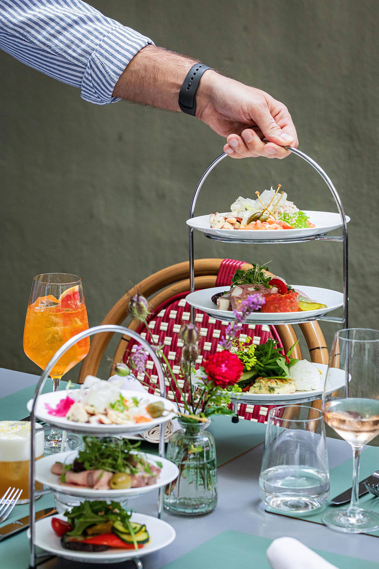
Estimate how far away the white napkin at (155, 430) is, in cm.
180.3
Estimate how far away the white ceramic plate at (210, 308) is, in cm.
183.4
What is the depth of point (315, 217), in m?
1.747
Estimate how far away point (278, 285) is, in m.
1.829
